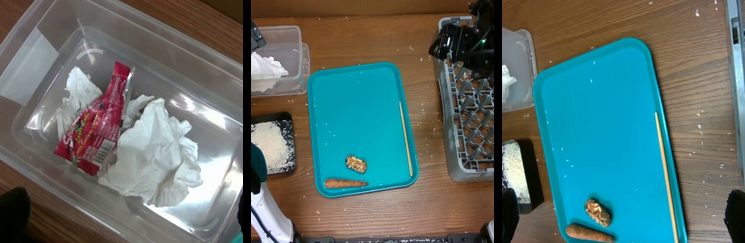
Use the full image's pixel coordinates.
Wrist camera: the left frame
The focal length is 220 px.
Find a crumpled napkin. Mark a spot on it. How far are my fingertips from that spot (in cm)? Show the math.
Where the fingertips would meet: pixel (132, 199), depth ~ 9.5 cm
Crumpled napkin: pixel (152, 155), depth ~ 26.6 cm
Ahead = object depth - fingertip depth = 26.6 - 9.5 = 17.1 cm
Right of the fingertips ~ 2.2 cm
Down from the fingertips ~ 0.7 cm
Distance = sqrt(ahead**2 + right**2 + down**2) = sqrt(17.1**2 + 2.2**2 + 0.7**2) = 17.3 cm
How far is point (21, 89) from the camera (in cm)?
25.4
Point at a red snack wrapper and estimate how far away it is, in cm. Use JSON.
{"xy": [95, 125], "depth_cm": 26.7}
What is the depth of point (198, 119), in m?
0.299
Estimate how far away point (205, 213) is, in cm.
28.0
